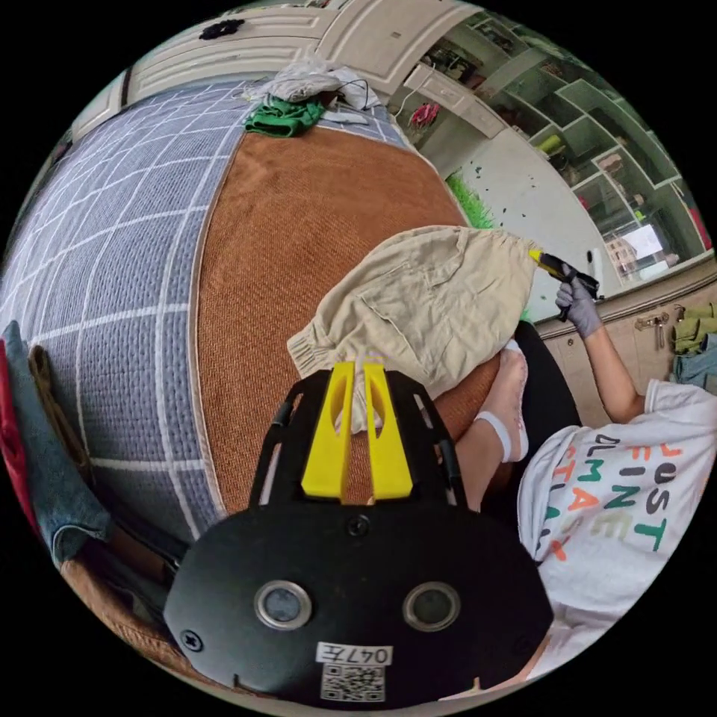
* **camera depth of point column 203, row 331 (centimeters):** 34.3
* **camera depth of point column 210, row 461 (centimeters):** 29.8
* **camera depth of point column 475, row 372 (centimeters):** 59.2
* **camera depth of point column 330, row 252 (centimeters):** 49.8
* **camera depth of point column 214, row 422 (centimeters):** 32.3
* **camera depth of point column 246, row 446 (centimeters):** 33.9
